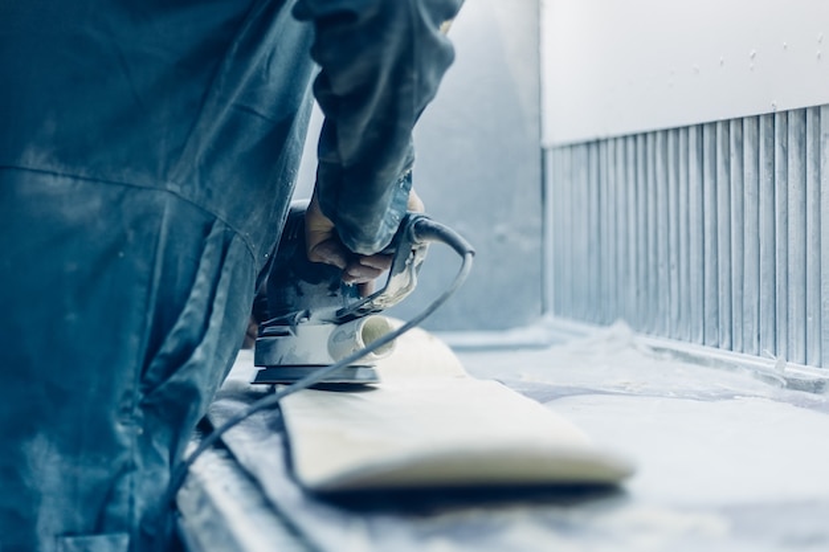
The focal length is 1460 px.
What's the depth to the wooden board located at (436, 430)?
1360 millimeters.
